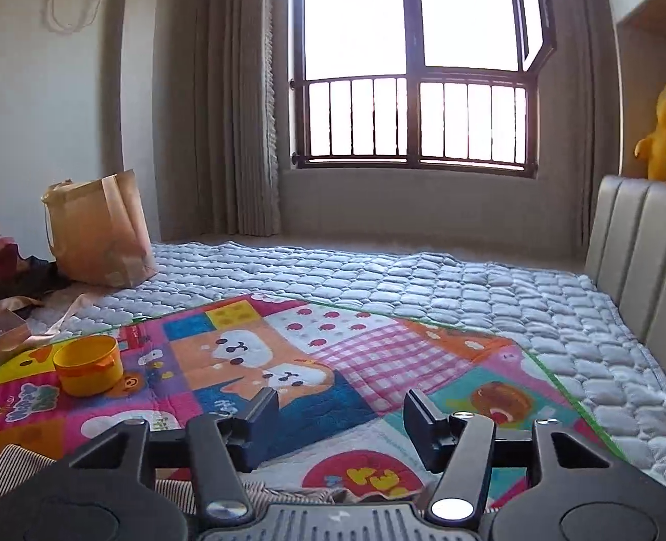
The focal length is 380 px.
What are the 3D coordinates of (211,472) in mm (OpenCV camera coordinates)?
(-23, 38, 63)

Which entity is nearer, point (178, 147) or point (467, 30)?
point (467, 30)

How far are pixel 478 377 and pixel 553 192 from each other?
1520 mm

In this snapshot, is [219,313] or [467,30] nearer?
[219,313]

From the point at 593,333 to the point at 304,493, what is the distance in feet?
2.02

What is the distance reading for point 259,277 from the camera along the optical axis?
99.0 centimetres

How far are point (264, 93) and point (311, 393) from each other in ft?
6.12

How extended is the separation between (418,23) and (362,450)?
2.08m

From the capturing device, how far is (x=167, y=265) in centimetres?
116.1

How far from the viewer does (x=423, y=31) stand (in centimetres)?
173.5

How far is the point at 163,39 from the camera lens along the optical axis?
168.4 centimetres

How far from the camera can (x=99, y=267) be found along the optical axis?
94.3cm

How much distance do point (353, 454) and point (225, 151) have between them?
1.99 meters

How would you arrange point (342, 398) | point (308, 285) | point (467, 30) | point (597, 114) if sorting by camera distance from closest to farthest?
point (342, 398)
point (308, 285)
point (597, 114)
point (467, 30)

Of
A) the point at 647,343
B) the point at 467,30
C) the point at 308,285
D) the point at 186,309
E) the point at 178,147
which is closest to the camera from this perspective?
the point at 647,343

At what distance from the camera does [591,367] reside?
1.634ft

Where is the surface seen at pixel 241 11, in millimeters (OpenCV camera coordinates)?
(-522, -1504, 1794)

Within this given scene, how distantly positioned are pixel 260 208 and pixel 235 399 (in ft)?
5.63

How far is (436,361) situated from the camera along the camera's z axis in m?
0.55

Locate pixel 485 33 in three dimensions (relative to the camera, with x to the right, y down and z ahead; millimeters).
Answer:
(788, -1278, 1632)

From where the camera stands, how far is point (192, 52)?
192.5 centimetres

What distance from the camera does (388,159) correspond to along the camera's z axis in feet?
6.48

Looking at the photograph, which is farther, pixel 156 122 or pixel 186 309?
pixel 156 122
